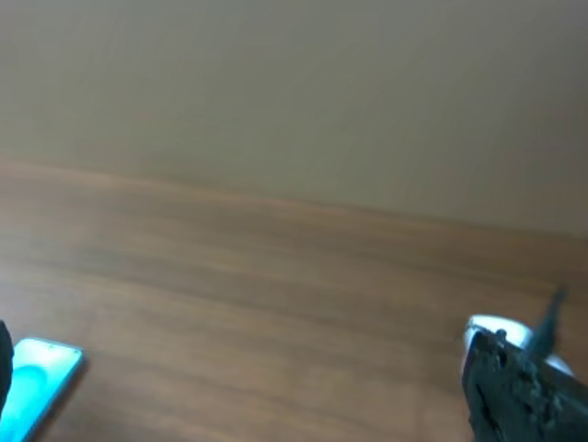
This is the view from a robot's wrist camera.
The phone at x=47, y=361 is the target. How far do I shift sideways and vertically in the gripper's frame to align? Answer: Left 17.4 cm; down 24.9 cm.
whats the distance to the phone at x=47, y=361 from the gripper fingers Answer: Around 38.6 cm.
